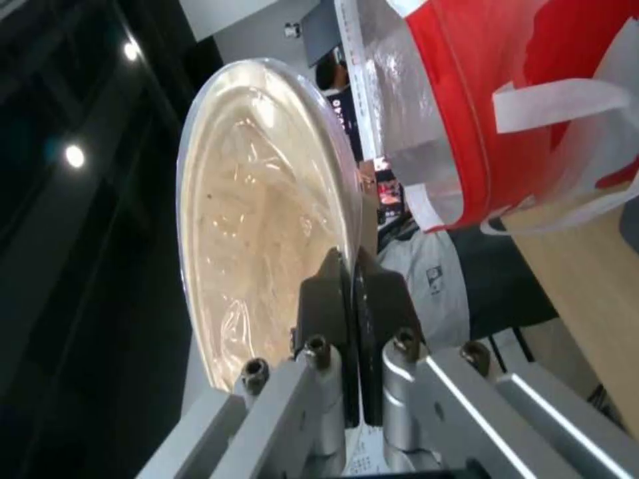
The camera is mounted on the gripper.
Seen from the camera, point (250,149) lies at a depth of 17 centimeters.
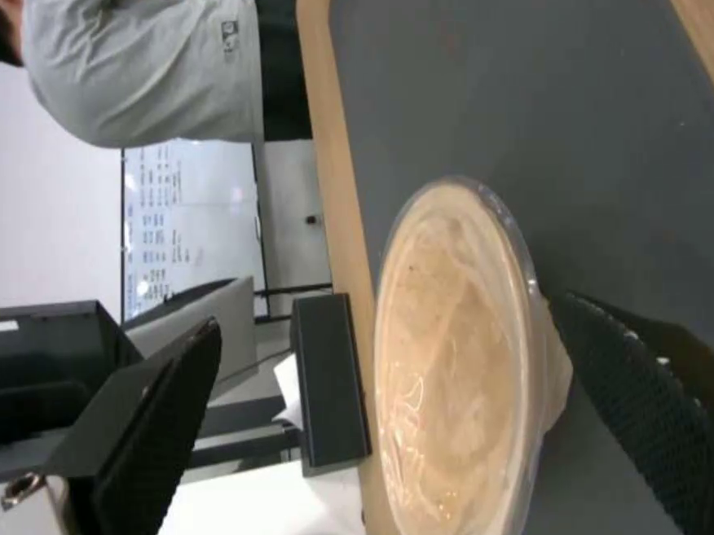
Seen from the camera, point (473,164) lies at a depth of 28 centimeters.
